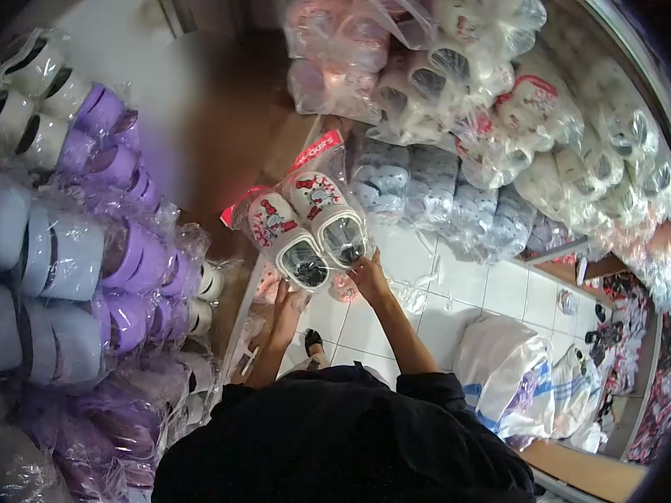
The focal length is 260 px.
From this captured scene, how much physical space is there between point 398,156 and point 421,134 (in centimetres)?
43.6

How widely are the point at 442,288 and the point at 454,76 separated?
1.14 meters

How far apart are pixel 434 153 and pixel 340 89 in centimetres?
64.3

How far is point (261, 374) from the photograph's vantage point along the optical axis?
41.3 centimetres

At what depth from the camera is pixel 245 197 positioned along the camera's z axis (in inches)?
17.33

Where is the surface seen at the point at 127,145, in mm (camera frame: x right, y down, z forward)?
(-364, -193, 320)

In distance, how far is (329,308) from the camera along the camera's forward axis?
1284mm

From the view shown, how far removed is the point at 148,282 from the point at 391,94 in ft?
1.97

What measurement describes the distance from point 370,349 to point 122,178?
1220mm

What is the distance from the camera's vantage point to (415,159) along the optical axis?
41.07 inches

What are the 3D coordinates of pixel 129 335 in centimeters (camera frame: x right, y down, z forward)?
(-23.2, 9.6, 21.3)

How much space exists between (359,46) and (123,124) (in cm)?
46.2

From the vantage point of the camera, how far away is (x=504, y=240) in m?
1.02

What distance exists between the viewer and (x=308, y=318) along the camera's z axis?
4.147 ft

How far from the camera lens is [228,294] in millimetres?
506

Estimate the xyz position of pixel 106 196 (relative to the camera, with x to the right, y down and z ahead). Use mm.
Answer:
(-372, -93, 293)

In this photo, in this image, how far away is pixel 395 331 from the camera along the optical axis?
0.44 m

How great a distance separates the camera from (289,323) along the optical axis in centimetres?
44.9
